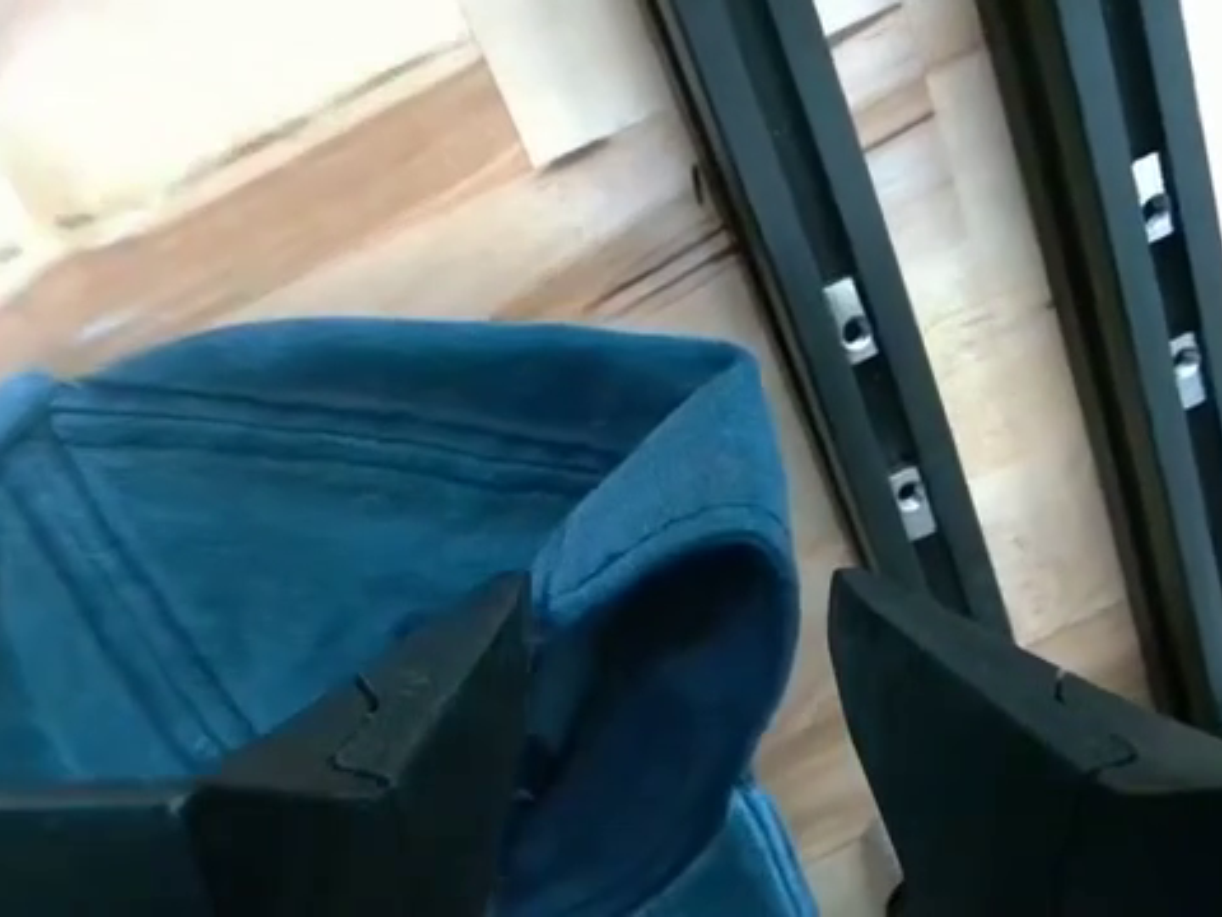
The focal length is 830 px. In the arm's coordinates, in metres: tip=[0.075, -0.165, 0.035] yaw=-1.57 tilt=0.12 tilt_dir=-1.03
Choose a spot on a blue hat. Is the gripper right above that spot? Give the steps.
Blue hat: at (268, 561)
Spot straight below the gripper: (675, 558)
Gap right in the image ≈ -0.067 m
Gap up in the image ≈ -0.010 m
Image right, in the arm's axes = (cos(yaw), sin(yaw)) = (cos(-1.57), sin(-1.57)) = (0.001, -1.000)
Image up, in the arm's axes = (-sin(yaw), cos(yaw)) = (1.000, 0.001)
Move = gap right · image right + gap up · image up = -0.067 · (0.001, -1.000) + (-0.010) · (1.000, 0.001) = (-0.010, 0.067) m
Goal = tip + move = (0.075, -0.165) + (-0.010, 0.067) = (0.065, -0.098) m
Distance to move = √((-0.010)² + 0.067²) = 0.068 m
Lined up (within 0.02 m)? 0.068 ≥ 0.02, so no
